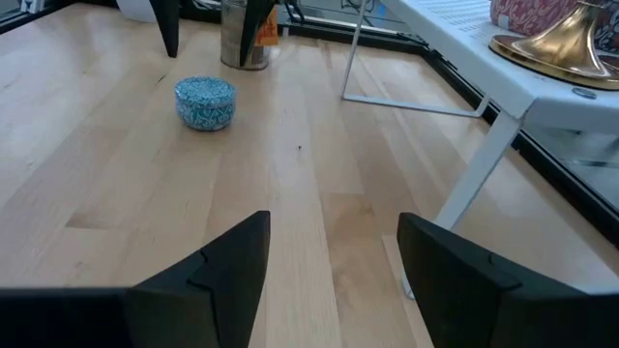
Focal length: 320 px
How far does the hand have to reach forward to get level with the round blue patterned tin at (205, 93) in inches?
I'd say 9.0 inches.
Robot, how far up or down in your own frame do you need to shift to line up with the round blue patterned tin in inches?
0.8 inches up.
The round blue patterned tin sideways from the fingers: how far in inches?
Close to 4.6 inches left.
